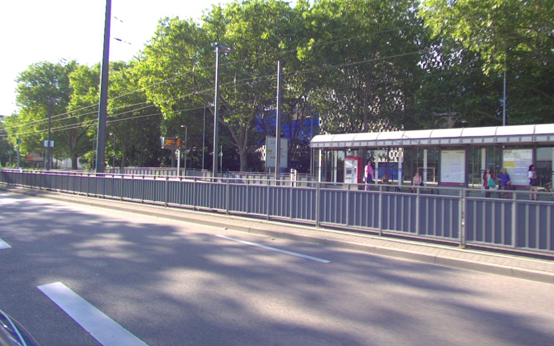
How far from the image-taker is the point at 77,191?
1527cm

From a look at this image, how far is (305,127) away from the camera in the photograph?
187 feet

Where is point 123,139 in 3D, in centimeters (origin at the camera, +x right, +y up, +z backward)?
(-2614, 556, -6067)

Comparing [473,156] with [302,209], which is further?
[473,156]

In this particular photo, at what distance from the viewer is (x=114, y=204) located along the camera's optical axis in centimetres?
1255

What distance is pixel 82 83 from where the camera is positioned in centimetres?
5880

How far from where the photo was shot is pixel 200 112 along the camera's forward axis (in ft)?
179

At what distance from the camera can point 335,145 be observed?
771 inches

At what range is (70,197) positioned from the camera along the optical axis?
50.1 ft

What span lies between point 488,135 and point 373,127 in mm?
35294

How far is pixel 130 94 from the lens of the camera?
4605 cm

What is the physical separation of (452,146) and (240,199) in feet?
42.8

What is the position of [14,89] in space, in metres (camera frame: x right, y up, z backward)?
(-46.18, 14.27, -63.23)

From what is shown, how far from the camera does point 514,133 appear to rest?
14120mm

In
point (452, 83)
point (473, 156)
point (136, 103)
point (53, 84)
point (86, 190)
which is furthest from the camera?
point (53, 84)

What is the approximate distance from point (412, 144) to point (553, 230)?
12527 mm

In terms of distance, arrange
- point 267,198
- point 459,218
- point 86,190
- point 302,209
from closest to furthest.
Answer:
point 459,218 < point 302,209 < point 267,198 < point 86,190

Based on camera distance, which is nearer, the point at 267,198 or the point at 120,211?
the point at 267,198

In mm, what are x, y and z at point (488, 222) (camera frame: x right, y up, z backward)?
(3319, -754, -5340)

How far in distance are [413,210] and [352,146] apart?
13.1m

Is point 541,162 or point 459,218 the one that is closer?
point 459,218

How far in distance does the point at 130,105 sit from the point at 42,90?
31343mm

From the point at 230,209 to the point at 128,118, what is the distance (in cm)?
4646
